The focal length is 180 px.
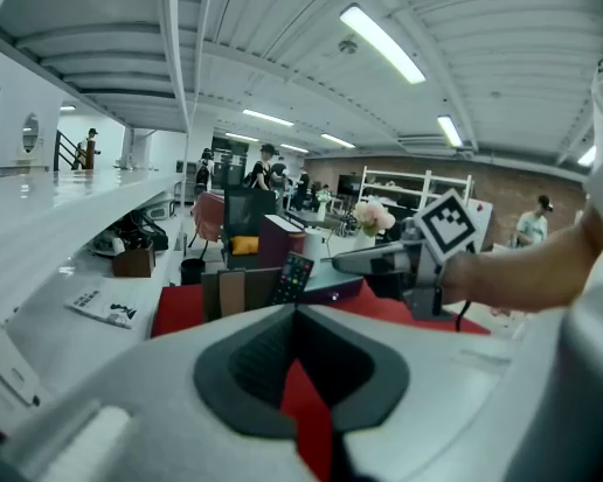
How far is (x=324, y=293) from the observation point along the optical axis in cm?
46.1

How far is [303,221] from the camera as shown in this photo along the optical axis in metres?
2.14

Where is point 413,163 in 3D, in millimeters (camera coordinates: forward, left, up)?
(4135, -3100, 2029)

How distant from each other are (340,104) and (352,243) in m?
2.82

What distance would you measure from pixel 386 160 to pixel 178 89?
17.943 ft

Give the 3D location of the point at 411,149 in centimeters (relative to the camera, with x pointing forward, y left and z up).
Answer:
(376.1, -287.0, 224.4)

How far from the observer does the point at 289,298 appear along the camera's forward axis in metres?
0.30

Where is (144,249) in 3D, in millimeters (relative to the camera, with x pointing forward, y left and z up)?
(519, 581, -47)

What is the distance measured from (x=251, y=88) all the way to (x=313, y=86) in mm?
1340

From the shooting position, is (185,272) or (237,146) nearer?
(185,272)

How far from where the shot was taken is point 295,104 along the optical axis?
3220 mm

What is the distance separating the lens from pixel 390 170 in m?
4.57

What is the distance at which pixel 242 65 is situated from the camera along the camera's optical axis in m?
1.74

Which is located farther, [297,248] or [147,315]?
[147,315]

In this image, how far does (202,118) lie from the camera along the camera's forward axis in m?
3.71

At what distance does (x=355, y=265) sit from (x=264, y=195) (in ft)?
4.76

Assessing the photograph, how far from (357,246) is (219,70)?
358.1 centimetres

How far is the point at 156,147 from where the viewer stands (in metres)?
3.29

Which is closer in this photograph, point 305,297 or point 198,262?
point 305,297

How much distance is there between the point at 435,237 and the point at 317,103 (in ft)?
13.25

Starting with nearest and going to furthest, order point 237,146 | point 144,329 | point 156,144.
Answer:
point 144,329
point 156,144
point 237,146

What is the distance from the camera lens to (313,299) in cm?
44.7

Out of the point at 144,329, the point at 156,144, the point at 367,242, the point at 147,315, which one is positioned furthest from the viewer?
the point at 156,144
